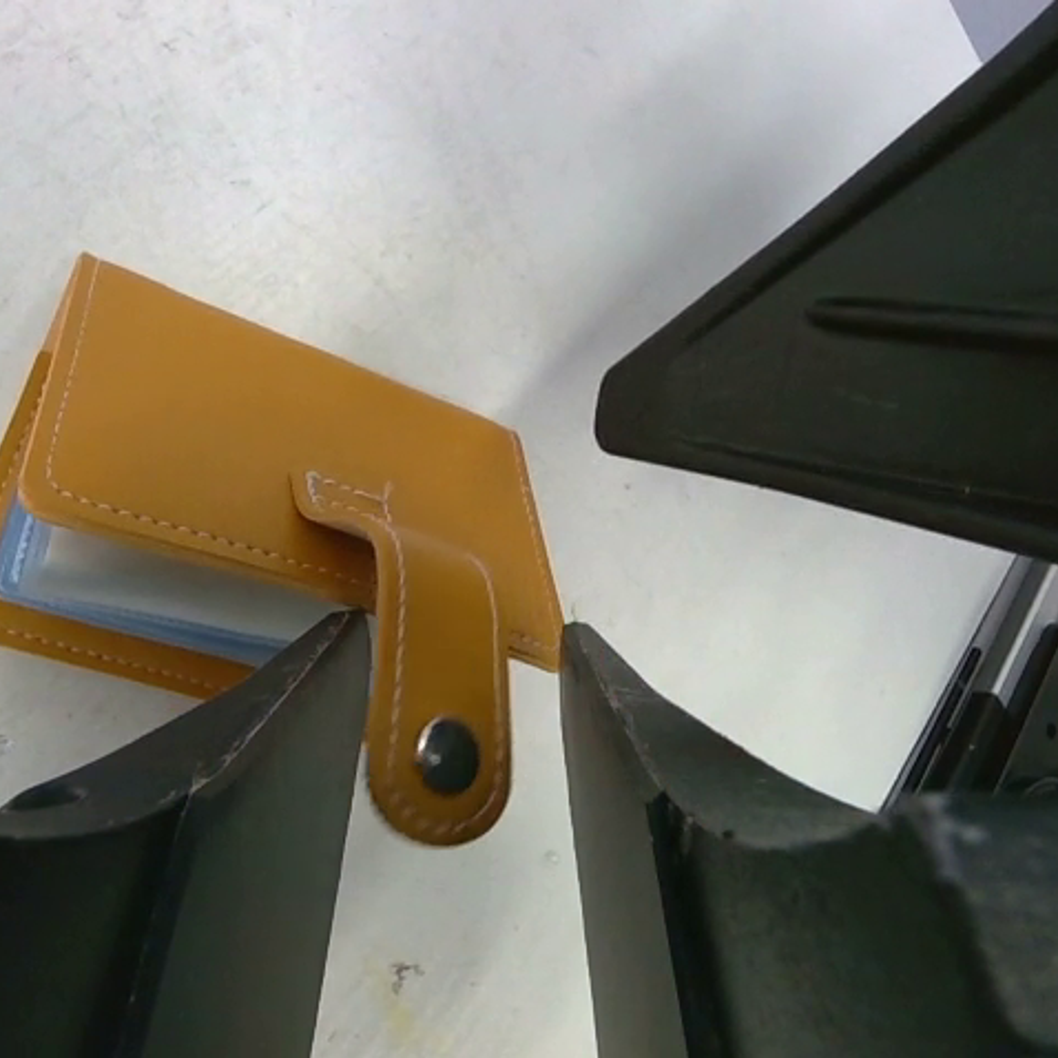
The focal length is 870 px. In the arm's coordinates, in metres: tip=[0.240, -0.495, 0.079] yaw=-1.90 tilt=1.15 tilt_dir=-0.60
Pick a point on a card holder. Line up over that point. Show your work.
Card holder: pixel (175, 430)
Going straight down, the gripper lands at: (459, 641)
Offset right in the picture ≈ -0.047 m
Offset up in the picture ≈ 0.033 m
Picture right, in the arm's axes = (cos(yaw), sin(yaw)) = (cos(-1.90), sin(-1.90)) = (-0.323, -0.946)
Picture up, in the arm's axes = (-sin(yaw), cos(yaw)) = (0.946, -0.323)
Move = offset right * picture right + offset up * picture up = -0.047 * (-0.323, -0.946) + 0.033 * (0.946, -0.323) = (0.046, 0.034) m
New position = tip + move = (0.240, -0.495) + (0.046, 0.034) = (0.286, -0.461) m
Length of the move = sqrt(0.046^2 + 0.034^2) = 0.057 m
Lined up before the move (within 0.02 m)? 0.057 >= 0.02, so no
